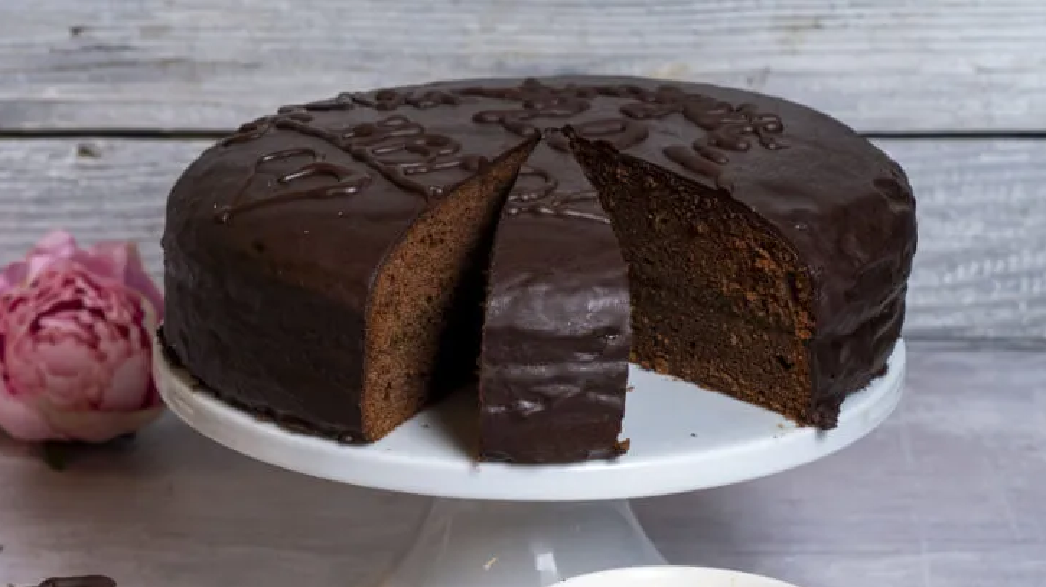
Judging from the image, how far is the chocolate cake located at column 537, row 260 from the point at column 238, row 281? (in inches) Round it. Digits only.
4

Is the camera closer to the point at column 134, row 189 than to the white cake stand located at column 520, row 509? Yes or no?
no

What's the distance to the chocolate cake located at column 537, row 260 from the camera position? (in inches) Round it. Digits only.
33

